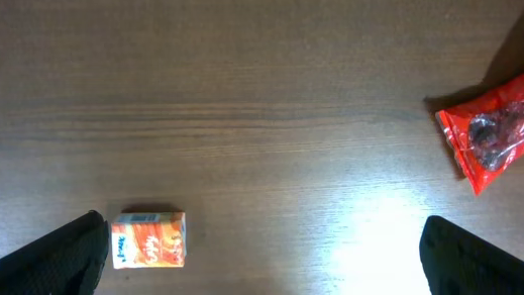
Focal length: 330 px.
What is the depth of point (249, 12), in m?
0.344
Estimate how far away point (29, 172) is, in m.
0.348
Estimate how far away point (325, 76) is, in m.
0.360
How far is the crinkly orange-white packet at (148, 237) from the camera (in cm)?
34.2
